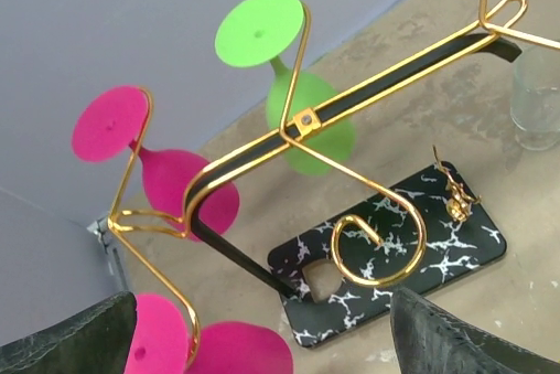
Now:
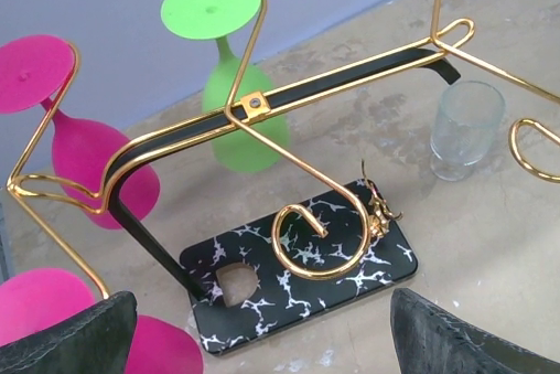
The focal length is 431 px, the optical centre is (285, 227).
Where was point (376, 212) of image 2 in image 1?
[455, 196]
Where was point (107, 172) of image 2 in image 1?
[186, 200]
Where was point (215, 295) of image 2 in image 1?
[303, 291]
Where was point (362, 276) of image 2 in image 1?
[446, 262]
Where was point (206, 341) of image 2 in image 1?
[299, 336]
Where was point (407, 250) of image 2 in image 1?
[493, 232]
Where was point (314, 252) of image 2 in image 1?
[396, 242]
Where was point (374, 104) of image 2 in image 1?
[446, 79]
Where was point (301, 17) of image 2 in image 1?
[361, 1]
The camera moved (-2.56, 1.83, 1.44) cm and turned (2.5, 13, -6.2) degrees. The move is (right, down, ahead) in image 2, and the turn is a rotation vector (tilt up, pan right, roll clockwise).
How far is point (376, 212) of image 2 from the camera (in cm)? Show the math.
In image 1: (455, 196)
Lens distortion: small
Corrected for the turn = (455, 196) rotated by (-2.5, -13, 6.2) degrees = (351, 228)
Parallax in x = 351 − 376 = -25 px
Pixels from centre = 351 − 285 = 66 px
Depth = (focal length × move right − pixels from centre × move ahead) ÷ parallax = (431 × (-2.56) − 66 × 1.44) ÷ (-25) = (-1103.36 − 95.04) ÷ (-25) = -1198.4 ÷ (-25) = 47.9 cm
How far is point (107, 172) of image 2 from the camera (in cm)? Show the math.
In image 1: (186, 200)
Lens distortion: small
Corrected for the turn = (186, 200) rotated by (-2.5, -13, 6.2) degrees = (79, 200)
Parallax in x = 79 − 107 = -28 px
Pixels from centre = 79 − 285 = -206 px
Depth = (focal length × move right − pixels from centre × move ahead) ÷ parallax = (431 × (-2.56) − (-206) × 1.44) ÷ (-28) = (-1103.36 − (-296.64)) ÷ (-28) = -806.72 ÷ (-28) = 28.8 cm
